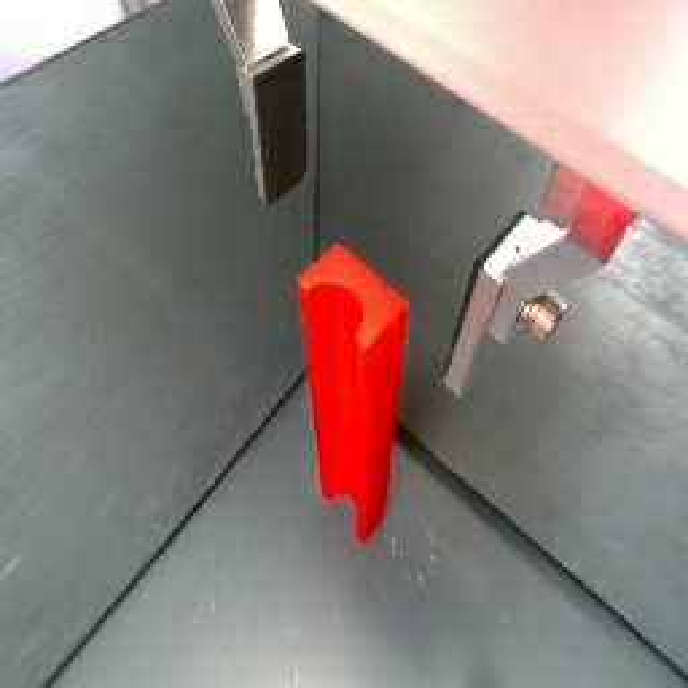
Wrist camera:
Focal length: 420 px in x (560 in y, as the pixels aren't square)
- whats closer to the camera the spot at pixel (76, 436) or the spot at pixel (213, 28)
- the spot at pixel (76, 436)
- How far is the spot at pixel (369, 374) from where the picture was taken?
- ~15.7 cm
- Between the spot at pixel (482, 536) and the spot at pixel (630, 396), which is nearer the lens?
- the spot at pixel (630, 396)
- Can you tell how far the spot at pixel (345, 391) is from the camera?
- ~21.0 cm
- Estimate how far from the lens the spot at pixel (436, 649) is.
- ~23.6 cm
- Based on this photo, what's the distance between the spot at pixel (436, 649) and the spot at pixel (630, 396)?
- ~15.0 cm
